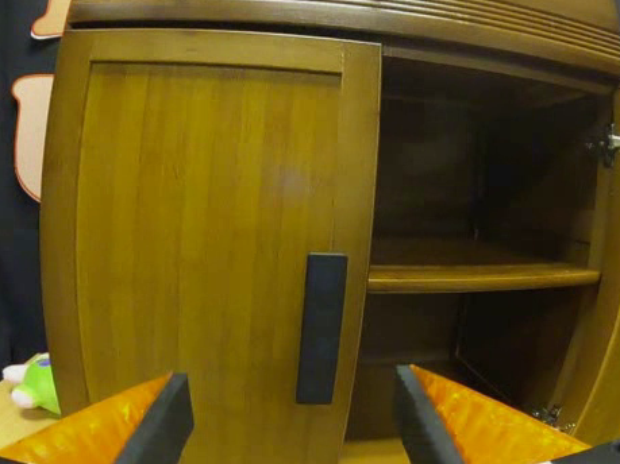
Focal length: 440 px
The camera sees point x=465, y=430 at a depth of 0.107 meters.
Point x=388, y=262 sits 0.443 meters from the camera.
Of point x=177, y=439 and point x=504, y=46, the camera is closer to point x=177, y=439.
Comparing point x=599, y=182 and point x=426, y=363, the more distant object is point x=426, y=363.
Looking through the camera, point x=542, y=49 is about 0.330 meters away.
